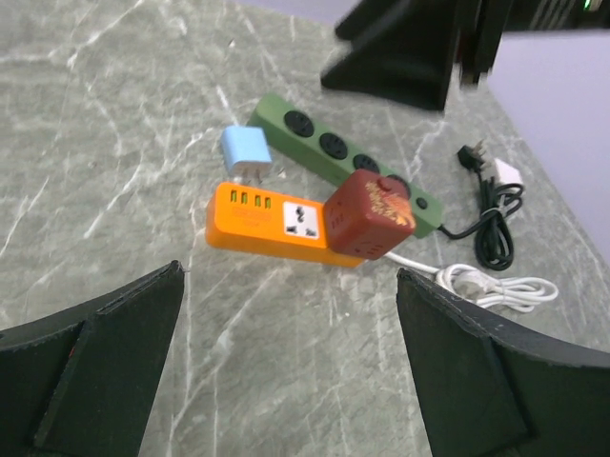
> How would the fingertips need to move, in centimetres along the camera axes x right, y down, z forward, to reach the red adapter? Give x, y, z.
(5.8, -2.7, 14.5)
